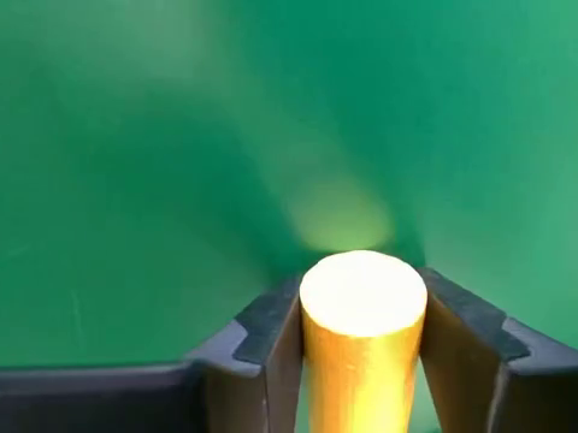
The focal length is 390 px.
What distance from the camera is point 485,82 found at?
0.09 meters

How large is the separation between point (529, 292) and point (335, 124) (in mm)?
84

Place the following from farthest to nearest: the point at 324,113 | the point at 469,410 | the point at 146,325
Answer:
the point at 146,325, the point at 324,113, the point at 469,410

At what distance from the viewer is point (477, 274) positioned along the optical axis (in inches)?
4.43

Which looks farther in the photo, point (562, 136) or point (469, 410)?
point (562, 136)

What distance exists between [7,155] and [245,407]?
7.6 centimetres

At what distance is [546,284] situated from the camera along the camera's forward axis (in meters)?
0.12

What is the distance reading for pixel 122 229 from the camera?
99mm

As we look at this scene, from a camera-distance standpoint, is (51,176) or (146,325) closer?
(51,176)

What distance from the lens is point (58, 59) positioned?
8.1 cm

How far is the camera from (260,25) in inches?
3.12

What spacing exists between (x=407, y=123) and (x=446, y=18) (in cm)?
2.3

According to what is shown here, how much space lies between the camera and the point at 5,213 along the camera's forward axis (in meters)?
0.10

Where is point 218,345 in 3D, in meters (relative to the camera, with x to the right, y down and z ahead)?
(-0.011, 0.021, 0.066)

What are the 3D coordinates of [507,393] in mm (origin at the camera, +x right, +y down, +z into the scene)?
(33, 27, 55)

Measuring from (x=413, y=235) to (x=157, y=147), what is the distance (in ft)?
0.22

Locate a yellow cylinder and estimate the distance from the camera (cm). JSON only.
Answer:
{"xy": [363, 324], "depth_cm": 8.3}

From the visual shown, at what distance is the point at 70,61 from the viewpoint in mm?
81
